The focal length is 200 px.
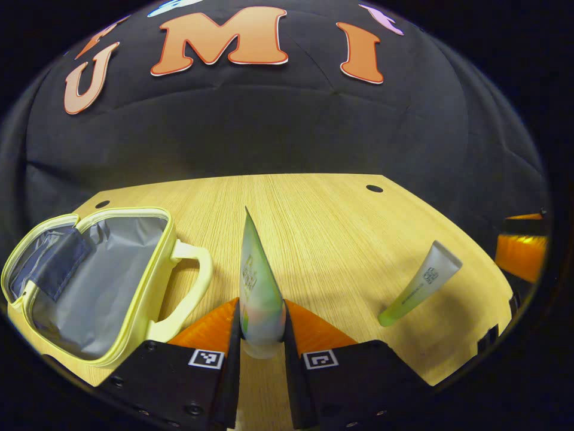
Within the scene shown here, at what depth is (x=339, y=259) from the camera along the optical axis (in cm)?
28.4

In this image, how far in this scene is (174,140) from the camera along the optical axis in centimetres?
45.7

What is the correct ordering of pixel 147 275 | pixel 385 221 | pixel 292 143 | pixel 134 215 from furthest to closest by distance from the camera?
pixel 292 143
pixel 385 221
pixel 134 215
pixel 147 275

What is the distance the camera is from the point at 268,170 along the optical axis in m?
0.600

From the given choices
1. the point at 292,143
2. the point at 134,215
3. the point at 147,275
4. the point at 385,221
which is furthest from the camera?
the point at 292,143

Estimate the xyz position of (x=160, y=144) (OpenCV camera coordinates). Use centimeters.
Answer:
(-37.2, -25.0, 44.8)

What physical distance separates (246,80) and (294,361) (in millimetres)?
595

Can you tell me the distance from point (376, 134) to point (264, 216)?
52.5 cm

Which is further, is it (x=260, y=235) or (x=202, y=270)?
(x=260, y=235)

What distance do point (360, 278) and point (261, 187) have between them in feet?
1.224

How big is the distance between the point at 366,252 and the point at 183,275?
292 mm

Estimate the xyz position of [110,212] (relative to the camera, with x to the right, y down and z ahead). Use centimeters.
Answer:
(-32.8, -0.8, 24.7)

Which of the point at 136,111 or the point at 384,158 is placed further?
the point at 384,158

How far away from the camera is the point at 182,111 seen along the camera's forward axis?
40.1cm

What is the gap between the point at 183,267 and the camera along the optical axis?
0.800ft

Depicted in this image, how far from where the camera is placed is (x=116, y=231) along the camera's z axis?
0.841ft

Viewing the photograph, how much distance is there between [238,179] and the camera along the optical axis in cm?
56.3

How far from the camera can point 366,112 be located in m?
0.508

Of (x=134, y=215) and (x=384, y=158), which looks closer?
(x=134, y=215)

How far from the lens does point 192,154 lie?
505mm

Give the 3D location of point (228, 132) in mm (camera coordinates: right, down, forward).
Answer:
(-162, -273, 485)

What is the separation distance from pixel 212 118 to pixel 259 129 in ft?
0.466

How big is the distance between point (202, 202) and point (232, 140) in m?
0.233
